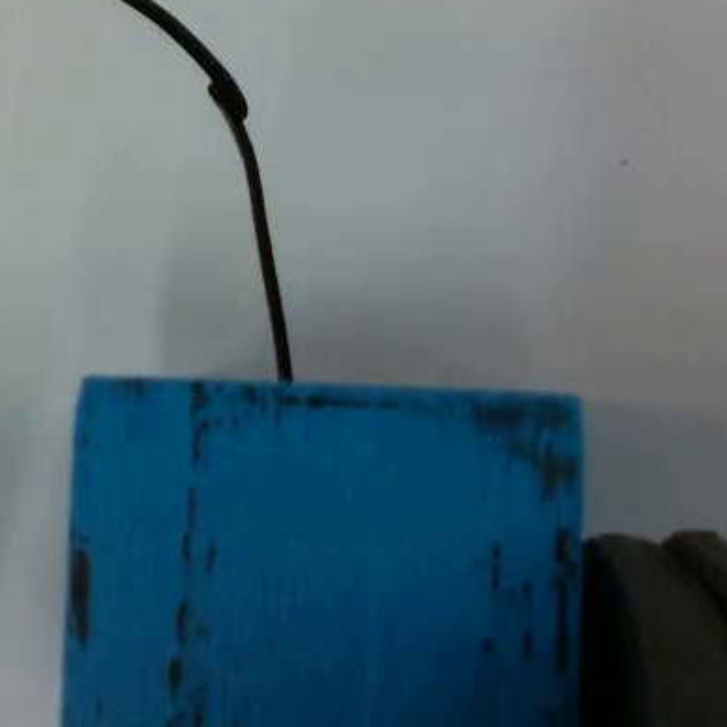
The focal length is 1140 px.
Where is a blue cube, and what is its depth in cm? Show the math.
Position in the image: (323, 548)
Edge pixels: (69, 551), (582, 566)
Apparent span = √((582 - 69)² + (566 - 551)²) = 513 px
True span ≈ 4.4 cm
Depth = focal length · true span / apparent span = 1140 · 4.4 / 513 = 9.8 cm
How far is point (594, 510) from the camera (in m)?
0.154
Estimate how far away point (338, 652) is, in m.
0.097
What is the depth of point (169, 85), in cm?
17.2
